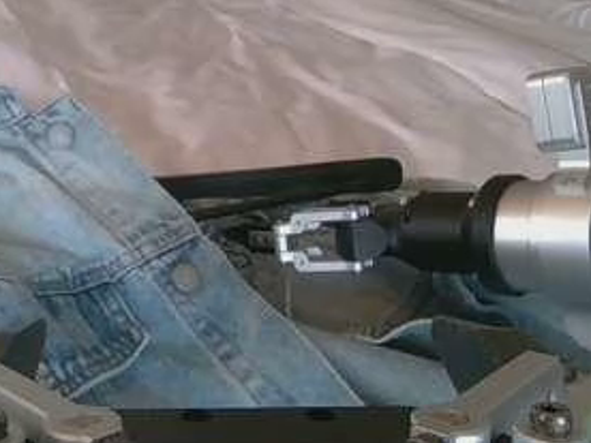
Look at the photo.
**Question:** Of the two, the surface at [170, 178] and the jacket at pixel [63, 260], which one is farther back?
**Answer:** surface at [170, 178]

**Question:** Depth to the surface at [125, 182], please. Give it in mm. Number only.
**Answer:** 523

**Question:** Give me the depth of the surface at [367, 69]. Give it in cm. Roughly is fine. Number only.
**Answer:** 116

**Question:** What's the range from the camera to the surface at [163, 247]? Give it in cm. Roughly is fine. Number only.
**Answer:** 50

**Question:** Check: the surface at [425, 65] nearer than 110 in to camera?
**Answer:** Yes

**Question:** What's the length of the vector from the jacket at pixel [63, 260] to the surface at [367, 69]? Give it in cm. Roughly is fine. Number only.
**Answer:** 75

